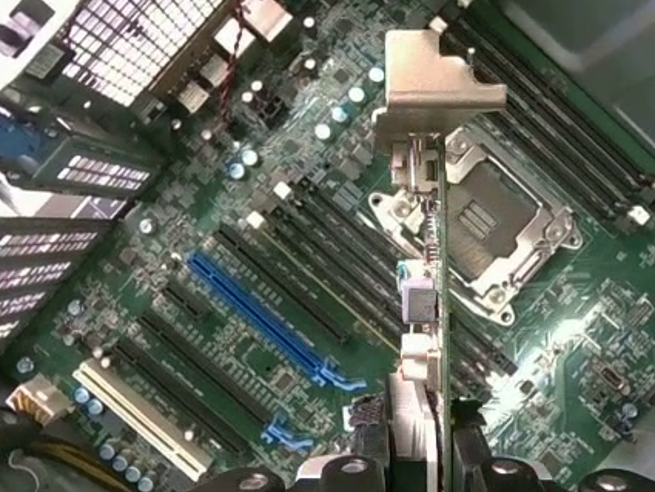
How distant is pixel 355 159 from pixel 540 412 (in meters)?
0.171

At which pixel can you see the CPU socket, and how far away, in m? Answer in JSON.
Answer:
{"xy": [486, 227], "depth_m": 0.320}

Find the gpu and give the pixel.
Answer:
[419, 287]

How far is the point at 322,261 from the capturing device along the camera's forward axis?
0.329 m

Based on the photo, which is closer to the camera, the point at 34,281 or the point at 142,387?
the point at 34,281

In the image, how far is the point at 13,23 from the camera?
0.183 metres

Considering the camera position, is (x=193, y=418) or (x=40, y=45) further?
(x=193, y=418)

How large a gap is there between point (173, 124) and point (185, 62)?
1.32 inches

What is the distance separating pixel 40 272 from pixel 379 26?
8.28 inches

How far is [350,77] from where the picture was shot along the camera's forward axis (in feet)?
1.065

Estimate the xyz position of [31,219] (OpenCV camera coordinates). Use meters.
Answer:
(-0.117, -0.010, 0.251)

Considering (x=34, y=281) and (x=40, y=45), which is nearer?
(x=40, y=45)

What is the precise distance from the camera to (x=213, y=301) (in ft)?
1.091

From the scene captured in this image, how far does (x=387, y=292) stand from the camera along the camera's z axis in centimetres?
32.5

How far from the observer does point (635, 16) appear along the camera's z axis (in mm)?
235

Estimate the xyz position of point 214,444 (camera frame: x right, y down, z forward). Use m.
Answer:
(-0.060, 0.108, 0.334)

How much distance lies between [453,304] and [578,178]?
0.096m

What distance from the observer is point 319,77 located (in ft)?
1.069

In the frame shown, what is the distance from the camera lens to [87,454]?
0.329 meters
